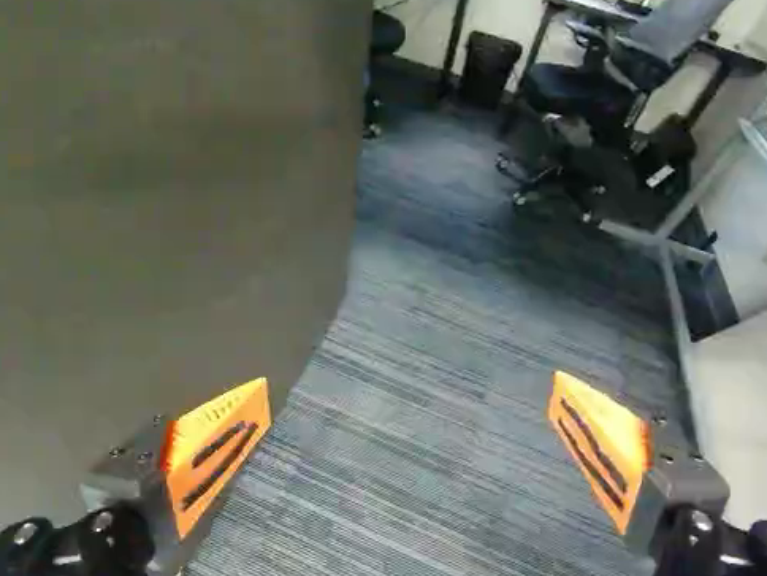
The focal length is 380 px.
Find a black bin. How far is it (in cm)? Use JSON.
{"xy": [492, 57], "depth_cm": 251.3}
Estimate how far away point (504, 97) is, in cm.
280.7
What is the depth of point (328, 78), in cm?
67.1
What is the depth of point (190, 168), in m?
0.413
